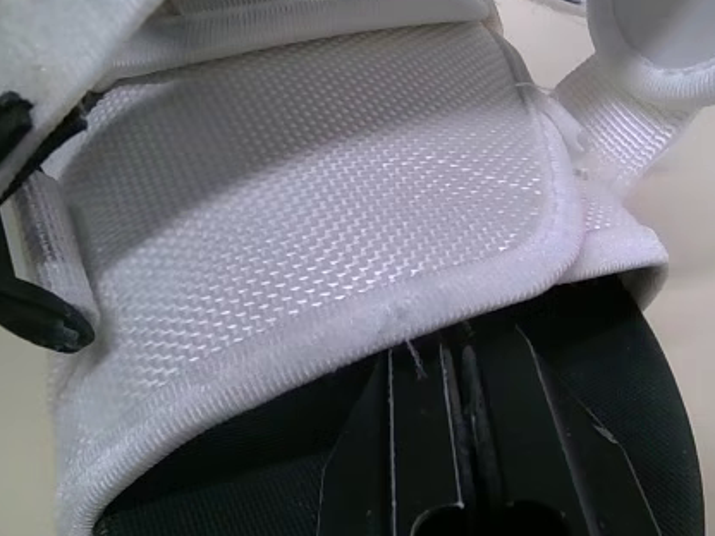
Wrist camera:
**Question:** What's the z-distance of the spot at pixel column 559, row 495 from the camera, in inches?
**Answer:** 2.3in

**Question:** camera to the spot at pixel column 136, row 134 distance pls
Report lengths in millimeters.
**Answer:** 105mm

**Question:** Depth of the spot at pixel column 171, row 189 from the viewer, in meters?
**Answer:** 0.101m

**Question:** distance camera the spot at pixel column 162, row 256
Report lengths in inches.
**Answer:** 3.7in

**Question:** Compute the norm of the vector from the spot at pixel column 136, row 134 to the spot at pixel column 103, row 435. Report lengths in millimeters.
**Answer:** 46mm

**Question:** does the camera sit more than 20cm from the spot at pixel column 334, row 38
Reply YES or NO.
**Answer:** NO

